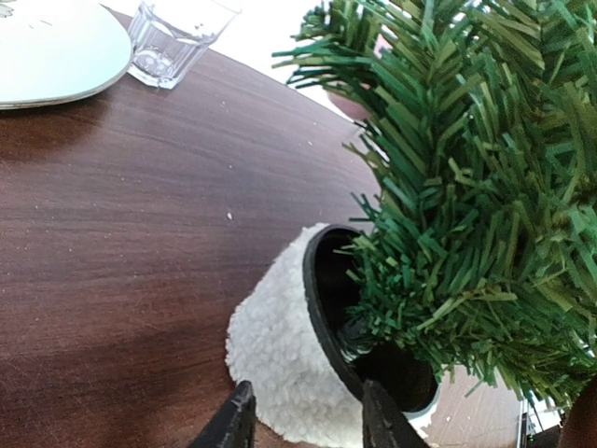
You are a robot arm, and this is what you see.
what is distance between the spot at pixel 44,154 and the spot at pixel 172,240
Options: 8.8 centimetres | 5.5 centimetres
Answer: 8.8 centimetres
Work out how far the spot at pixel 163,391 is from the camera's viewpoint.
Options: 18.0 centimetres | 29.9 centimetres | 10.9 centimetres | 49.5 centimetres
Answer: 10.9 centimetres
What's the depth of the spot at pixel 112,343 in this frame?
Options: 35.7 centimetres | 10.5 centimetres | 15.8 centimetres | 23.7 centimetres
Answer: 10.5 centimetres
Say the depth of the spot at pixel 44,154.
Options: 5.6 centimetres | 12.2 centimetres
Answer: 12.2 centimetres
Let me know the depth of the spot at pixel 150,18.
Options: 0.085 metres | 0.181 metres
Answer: 0.181 metres
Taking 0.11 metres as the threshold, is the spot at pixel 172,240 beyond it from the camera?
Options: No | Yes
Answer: Yes
